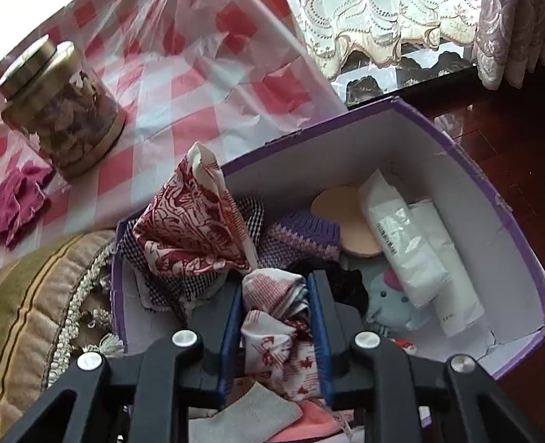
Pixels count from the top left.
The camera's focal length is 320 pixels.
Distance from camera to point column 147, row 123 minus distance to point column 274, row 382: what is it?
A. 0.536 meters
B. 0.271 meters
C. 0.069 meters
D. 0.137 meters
B
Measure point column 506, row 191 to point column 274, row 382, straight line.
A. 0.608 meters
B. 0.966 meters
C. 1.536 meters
B
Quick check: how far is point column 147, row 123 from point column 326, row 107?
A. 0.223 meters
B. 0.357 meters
A
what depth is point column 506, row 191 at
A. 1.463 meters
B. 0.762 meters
B
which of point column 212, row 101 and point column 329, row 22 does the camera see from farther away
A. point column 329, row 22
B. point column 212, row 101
A
